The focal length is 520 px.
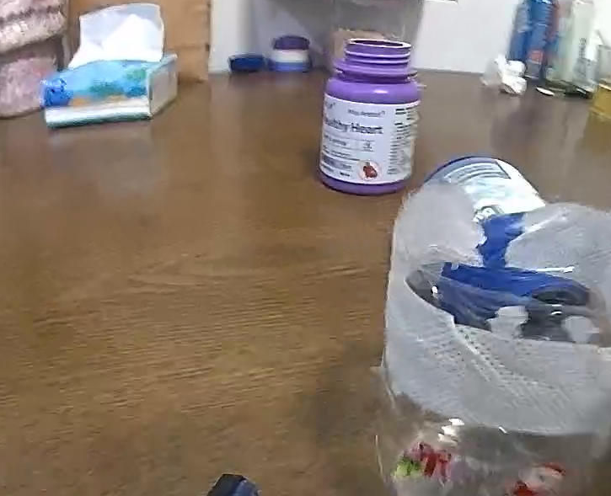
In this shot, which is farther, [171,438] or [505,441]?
[171,438]

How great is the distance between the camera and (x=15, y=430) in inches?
6.97

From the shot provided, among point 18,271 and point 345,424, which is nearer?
point 345,424

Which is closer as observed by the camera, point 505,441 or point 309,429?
point 505,441

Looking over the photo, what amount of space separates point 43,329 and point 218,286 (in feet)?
0.305

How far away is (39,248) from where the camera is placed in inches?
11.81

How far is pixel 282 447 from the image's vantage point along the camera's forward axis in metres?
0.172

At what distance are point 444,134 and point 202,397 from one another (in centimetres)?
38.4

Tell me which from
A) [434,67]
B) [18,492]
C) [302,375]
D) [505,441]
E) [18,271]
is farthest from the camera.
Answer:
[434,67]

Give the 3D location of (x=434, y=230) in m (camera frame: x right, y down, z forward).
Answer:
(0.030, -0.004, 0.121)

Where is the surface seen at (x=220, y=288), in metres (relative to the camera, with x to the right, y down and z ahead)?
(-0.043, 0.019, 0.257)

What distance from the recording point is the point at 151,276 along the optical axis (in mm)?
268

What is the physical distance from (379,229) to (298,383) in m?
0.137

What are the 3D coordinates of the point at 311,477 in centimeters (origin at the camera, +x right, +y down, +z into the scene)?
(-0.1, 7.5, 16.0)

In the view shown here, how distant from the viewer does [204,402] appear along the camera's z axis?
19.1cm

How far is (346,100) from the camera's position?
0.319m

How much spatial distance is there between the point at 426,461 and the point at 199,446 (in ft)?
0.304

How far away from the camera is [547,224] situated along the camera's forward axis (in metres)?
0.126

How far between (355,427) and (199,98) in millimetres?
515

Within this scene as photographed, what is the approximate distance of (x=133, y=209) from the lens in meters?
0.340

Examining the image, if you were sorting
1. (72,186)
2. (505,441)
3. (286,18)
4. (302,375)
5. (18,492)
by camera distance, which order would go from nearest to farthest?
1. (505,441)
2. (18,492)
3. (302,375)
4. (72,186)
5. (286,18)

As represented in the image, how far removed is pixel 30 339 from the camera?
0.226 meters

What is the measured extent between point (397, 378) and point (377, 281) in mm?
155
